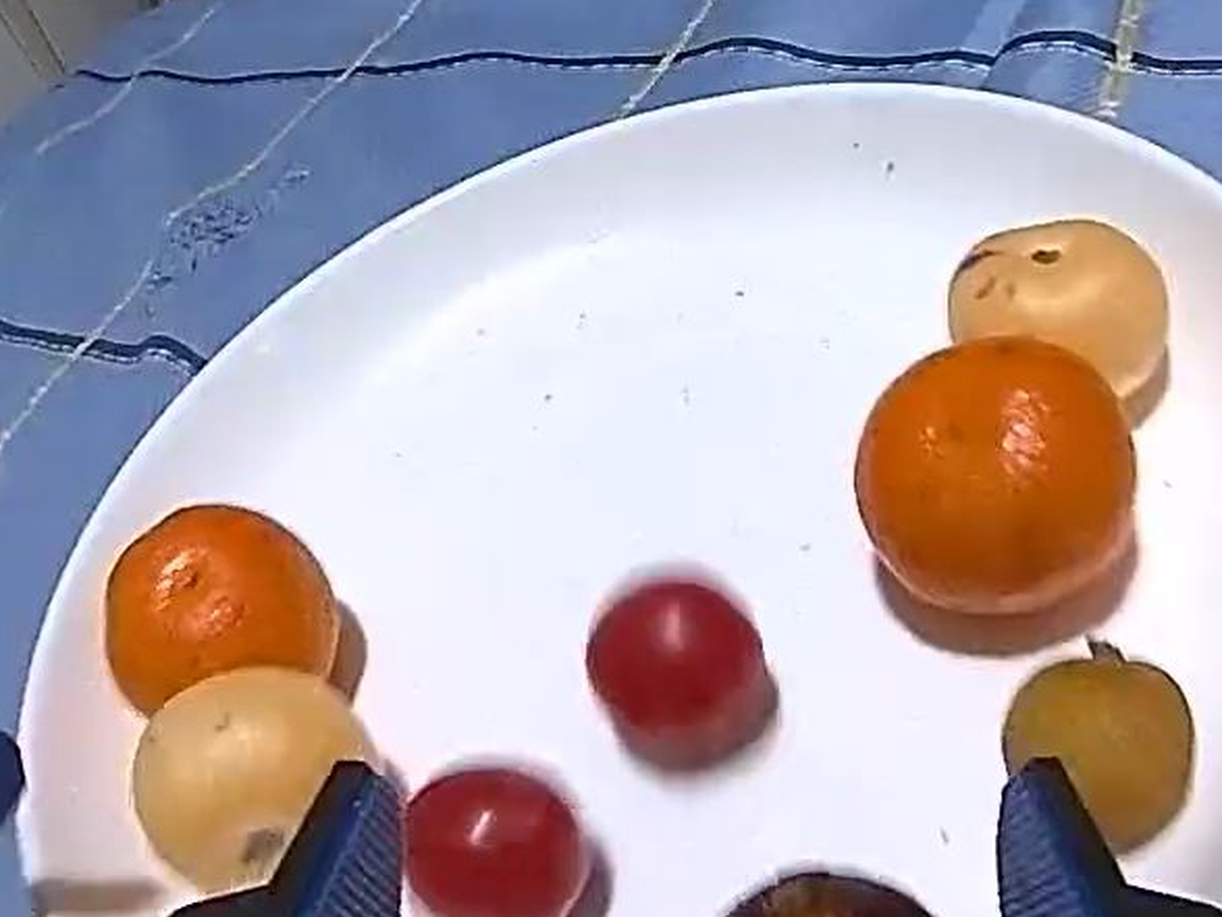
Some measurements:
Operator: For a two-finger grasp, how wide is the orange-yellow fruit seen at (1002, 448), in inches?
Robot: 1.8
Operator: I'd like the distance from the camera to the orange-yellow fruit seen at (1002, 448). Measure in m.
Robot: 0.190
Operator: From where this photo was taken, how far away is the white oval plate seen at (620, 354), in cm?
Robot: 29.2
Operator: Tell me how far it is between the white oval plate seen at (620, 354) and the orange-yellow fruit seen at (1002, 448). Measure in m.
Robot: 0.123
